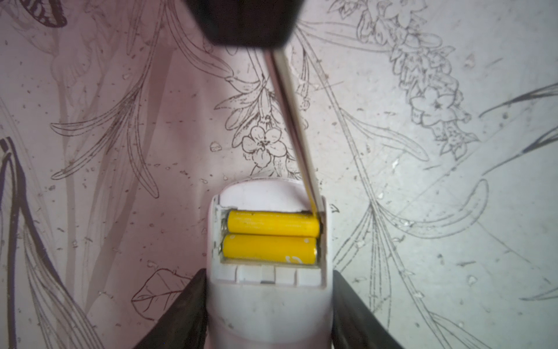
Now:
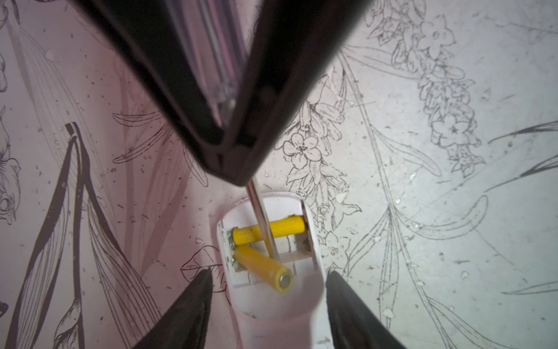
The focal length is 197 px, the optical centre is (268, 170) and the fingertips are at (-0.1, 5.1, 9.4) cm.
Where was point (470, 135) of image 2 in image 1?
[457, 110]
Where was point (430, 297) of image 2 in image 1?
[433, 311]
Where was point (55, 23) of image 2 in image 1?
out of view
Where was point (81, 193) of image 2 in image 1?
[16, 218]
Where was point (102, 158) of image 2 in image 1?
[39, 175]
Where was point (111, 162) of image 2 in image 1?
[49, 179]
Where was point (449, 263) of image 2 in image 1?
[451, 267]
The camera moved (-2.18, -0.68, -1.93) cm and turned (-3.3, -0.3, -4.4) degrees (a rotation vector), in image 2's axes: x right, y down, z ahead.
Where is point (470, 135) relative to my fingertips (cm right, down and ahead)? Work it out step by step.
In image 1: (457, 110)
Lens distortion: small
Without the rotation = (457, 110) rotated by (3.3, 0.3, 4.4) degrees = (467, 112)
Parallax in y = 112 - 135 = -23 px
Pixels from centre = 112 - 170 = -58 px
Depth = (focal length * move down - pixels from centre * move ahead) / parallax = (197 * (-0.68) - (-58) * (-1.93)) / (-23) = (-133.96 - 111.94) / (-23) = -245.9 / (-23) = 10.7 cm
Right of the camera: about 11.1 cm
Down from the camera: about -1.8 cm
From the fingertips = (right, down, depth) - fingertips = (11.1, -1.8, 10.7) - (-0.1, 5.1, 9.4) = (11.2, -6.9, 1.3) cm
Would closing now pinch that exact spot? no
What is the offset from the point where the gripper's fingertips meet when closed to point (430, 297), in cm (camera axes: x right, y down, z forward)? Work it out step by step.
In image 1: (433, 311)
Lens distortion: small
Without the rotation = (433, 311) rotated by (3.3, 0.3, 4.4) degrees = (418, 307)
Parallax in x = 418 - 430 = -12 px
Pixels from centre = 418 - 268 = 150 px
Depth = (focal length * move right - pixels from centre * move ahead) / parallax = (197 * (-2.18) - 150 * (-1.93)) / (-12) = (-429.46 - (-289.5)) / (-12) = -139.96 / (-12) = 11.7 cm
Right of the camera: about 9.8 cm
Down from the camera: about 7.1 cm
From the fingertips = (right, down, depth) - fingertips = (9.8, 7.1, 11.7) - (-0.1, 5.1, 9.4) = (9.9, 2.0, 2.3) cm
Would closing now pinch that exact spot? no
